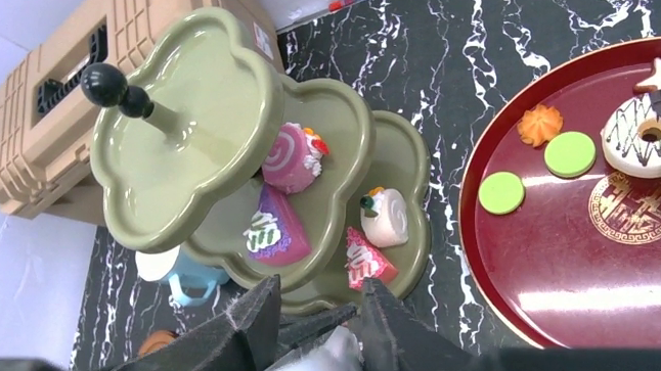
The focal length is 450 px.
For the white donut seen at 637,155 to come late in a sideways sweep across the picture, which side should the sweep start on, right or left? -> Left
Quick one, camera's view: which side of the white donut is farther from the gripper, left or right? -> Right
If the camera pans left, does the red plate seen at 591,281 leave the frame later or earlier than whatever is at the centre right now? -> Earlier
If a printed copy of the photo were rotated by 180 degrees once, where would the red plate seen at 591,281 be, left or right? -> Left
